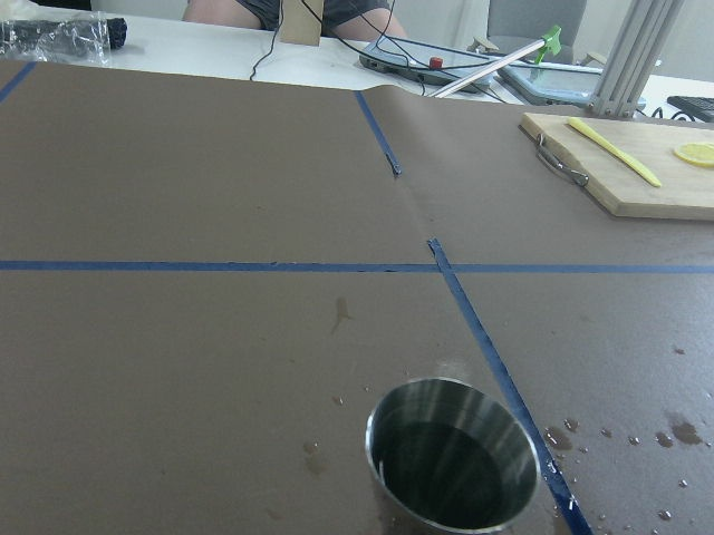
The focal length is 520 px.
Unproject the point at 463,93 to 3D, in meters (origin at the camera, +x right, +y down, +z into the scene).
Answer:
(0.225, -0.378, 1.104)

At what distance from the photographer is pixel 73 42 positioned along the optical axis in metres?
0.874

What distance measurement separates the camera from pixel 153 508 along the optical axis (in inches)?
9.05

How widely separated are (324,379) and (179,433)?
8.4 centimetres

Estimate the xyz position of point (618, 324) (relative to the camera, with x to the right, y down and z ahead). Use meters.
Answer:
(0.194, 0.040, 0.385)

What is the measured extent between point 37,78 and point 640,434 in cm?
68.5

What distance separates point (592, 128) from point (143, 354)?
0.635 m

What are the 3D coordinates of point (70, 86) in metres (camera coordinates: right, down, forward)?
(-0.327, -0.210, 0.590)

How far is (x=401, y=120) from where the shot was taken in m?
0.655

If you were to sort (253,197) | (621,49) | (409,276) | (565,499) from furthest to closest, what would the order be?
1. (621,49)
2. (253,197)
3. (409,276)
4. (565,499)

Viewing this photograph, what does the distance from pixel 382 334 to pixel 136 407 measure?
15.1cm

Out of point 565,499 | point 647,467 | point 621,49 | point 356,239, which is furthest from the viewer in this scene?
point 621,49

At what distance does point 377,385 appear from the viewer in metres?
0.305

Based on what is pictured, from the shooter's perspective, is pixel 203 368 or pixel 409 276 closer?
pixel 203 368

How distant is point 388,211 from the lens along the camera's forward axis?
1.541ft

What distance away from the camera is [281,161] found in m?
0.517

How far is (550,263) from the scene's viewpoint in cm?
43.9

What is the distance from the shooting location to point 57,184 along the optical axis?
0.426 meters

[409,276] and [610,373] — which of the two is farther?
[409,276]

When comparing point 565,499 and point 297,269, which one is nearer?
point 565,499

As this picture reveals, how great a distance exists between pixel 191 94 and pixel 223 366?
438 mm

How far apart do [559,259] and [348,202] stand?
0.191m

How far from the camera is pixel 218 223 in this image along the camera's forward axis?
1.359ft
